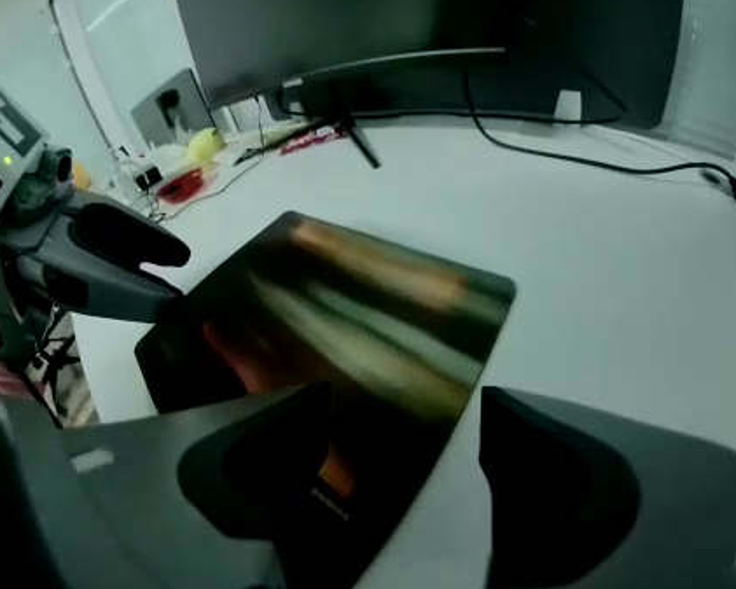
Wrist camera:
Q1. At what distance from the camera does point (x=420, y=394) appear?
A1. 0.130 metres

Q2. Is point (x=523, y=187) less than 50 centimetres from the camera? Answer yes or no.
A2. yes

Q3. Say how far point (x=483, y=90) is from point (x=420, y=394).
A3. 0.448 metres

